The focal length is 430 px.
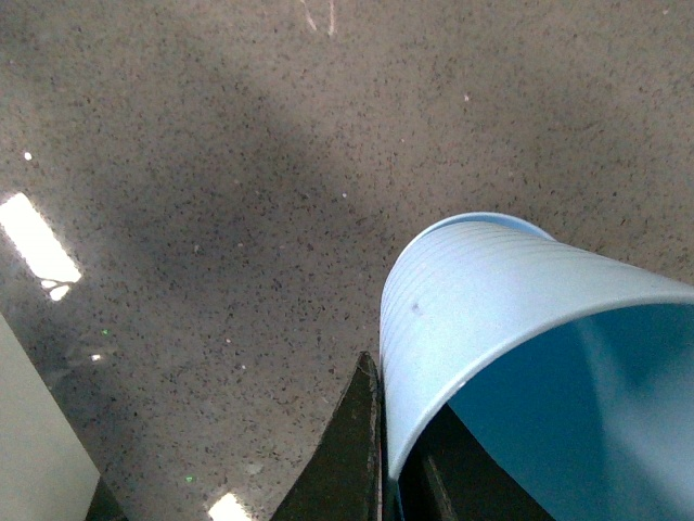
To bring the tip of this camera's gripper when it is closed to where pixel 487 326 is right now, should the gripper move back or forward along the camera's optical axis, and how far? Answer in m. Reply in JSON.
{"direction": "back", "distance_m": 0.030}

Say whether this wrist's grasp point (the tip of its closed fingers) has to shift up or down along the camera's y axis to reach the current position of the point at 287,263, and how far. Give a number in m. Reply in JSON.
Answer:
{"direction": "up", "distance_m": 0.024}

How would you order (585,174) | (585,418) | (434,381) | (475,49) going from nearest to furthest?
1. (434,381)
2. (585,418)
3. (585,174)
4. (475,49)

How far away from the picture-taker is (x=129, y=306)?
10.22 inches

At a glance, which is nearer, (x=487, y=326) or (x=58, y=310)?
(x=487, y=326)

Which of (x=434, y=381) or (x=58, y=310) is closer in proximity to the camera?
(x=434, y=381)

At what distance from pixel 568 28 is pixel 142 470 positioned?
0.377 meters

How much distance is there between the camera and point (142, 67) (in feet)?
0.993

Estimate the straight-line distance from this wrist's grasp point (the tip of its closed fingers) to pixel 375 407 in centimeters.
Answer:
2.3

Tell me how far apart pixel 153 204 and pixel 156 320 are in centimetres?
7.5

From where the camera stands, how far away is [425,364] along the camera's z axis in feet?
0.249

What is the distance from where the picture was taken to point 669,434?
108 mm

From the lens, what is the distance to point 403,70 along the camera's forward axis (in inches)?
11.21

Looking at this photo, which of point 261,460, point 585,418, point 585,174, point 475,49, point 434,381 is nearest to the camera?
point 434,381

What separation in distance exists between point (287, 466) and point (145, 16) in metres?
0.324

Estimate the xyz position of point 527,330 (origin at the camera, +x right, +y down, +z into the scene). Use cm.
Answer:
(2.7, 1.0, 6.3)

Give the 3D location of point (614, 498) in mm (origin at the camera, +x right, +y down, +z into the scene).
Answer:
(71, 62, 113)

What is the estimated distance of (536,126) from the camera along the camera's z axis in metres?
0.267

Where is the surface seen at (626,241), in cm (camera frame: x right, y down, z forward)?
(15.9, -1.4, 24.4)

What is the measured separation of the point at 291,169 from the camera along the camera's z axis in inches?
10.75

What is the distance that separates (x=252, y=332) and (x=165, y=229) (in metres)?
0.088

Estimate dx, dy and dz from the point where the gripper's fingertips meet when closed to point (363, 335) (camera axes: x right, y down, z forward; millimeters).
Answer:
(1, 17, 143)

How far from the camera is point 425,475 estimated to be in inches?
2.66

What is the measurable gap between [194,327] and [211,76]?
17.2 cm

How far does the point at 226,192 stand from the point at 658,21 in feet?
0.988

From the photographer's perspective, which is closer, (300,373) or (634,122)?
(300,373)

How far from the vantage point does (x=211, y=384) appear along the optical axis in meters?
0.245
